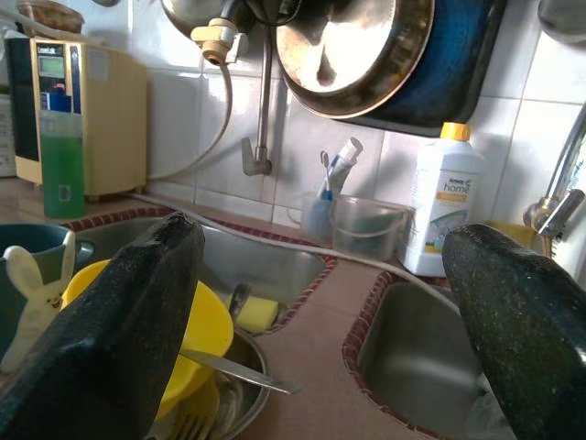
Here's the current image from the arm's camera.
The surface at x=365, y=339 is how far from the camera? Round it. 39 centimetres.
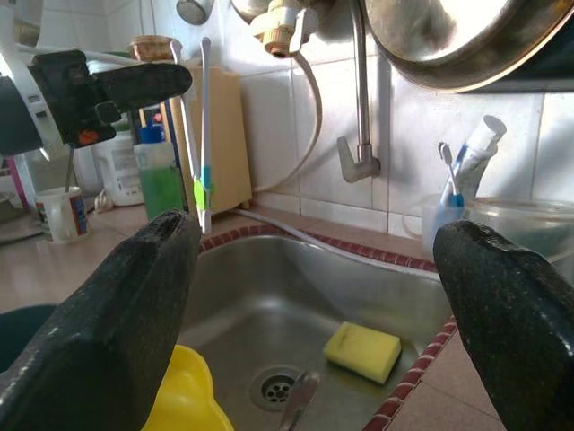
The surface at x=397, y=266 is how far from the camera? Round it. 49 centimetres.
